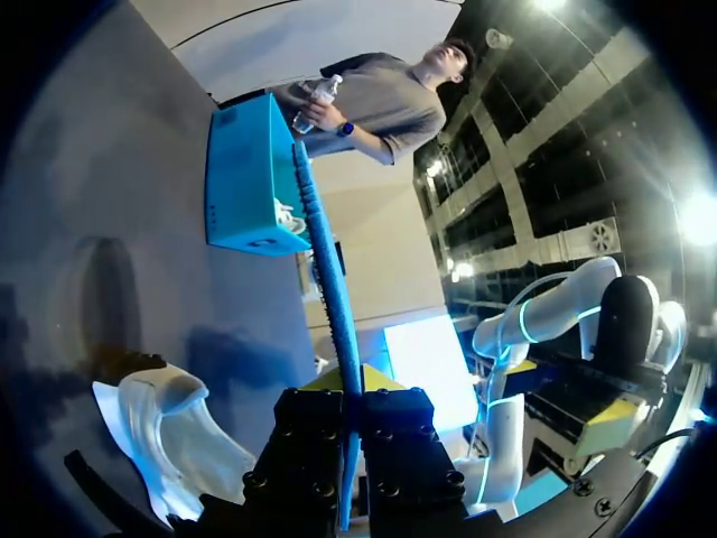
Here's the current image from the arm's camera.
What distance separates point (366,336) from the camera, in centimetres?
Measured from the camera, point (366,336) is 234.4 cm away.
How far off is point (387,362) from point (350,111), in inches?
Going straight from point (350,111) to point (387,362) covers 82.7 in.
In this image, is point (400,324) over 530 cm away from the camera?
No
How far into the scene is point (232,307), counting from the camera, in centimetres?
Measured from the camera, point (232,307) is 42.0 cm away.
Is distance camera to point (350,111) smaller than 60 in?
Yes
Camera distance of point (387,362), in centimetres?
The estimated depth of point (387,362) from the camera is 219.4 cm.
